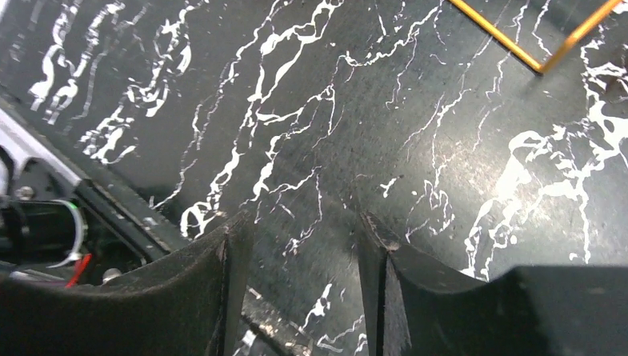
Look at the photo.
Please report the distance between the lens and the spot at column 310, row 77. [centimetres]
About 28.8 cm.

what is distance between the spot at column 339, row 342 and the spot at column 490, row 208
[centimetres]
roughly 14.8 cm

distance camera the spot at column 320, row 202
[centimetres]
Approximately 27.5 cm.

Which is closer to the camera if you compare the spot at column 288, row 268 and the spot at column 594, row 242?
The spot at column 594, row 242 is in front.

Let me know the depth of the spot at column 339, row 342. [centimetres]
Looks like 26.1 cm.

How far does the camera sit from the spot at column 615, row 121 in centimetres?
That's 21.7 cm.

